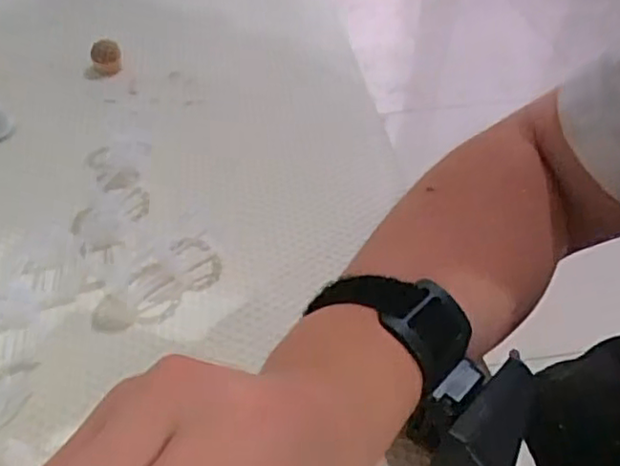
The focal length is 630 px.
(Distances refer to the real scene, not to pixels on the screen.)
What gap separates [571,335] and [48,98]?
0.468 metres

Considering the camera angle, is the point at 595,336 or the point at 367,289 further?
the point at 595,336

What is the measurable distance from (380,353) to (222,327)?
117 mm

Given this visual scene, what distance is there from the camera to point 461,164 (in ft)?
1.207

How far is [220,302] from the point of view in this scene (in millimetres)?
358

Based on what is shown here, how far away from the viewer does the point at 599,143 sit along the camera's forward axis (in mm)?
333

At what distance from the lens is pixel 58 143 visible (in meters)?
0.443

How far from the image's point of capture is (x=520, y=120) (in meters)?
0.375

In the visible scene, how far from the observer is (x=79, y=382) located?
326mm

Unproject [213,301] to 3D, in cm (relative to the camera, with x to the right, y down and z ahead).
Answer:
(-5.5, 3.9, 35.8)

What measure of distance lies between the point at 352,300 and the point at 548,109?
174 mm

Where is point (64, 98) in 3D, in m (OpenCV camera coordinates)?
(-0.192, -0.105, 0.476)

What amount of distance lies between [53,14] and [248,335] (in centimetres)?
40.9

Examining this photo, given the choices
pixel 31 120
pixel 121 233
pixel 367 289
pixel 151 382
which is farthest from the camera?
pixel 31 120

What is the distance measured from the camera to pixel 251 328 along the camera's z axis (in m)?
0.351

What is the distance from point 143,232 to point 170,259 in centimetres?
3.2

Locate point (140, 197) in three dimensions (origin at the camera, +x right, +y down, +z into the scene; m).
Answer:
(-0.112, -0.024, 0.410)

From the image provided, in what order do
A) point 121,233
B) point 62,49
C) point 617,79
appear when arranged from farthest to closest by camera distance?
point 62,49 → point 121,233 → point 617,79

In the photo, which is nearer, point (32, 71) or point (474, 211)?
point (474, 211)

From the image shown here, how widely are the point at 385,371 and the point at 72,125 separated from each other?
1.043 feet

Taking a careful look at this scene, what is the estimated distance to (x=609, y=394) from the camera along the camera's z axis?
462 millimetres

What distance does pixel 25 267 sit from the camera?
1.206ft
